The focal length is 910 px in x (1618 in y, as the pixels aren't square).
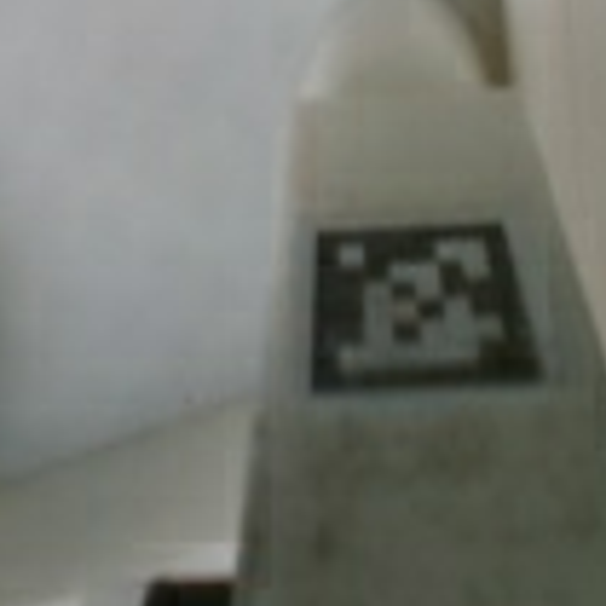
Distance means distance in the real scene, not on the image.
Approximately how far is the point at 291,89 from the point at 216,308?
0.026 m

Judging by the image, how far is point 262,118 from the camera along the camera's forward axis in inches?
5.88

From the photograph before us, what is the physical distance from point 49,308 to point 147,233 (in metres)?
0.019

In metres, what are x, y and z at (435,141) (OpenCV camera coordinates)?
(0.014, -0.010, 0.097)

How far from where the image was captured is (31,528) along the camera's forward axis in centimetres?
15.7

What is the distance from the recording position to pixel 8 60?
0.149 metres

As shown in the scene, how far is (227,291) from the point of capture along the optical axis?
157mm

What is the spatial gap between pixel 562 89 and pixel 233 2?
0.054m

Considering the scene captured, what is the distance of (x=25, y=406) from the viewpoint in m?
0.163

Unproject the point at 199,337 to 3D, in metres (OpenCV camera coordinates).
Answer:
(-0.018, 0.003, 0.159)

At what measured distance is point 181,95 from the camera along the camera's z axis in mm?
149

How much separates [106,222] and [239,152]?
23 millimetres

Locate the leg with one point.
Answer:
(424, 395)

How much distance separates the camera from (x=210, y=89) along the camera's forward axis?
149 millimetres

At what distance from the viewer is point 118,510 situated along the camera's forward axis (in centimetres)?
15.2
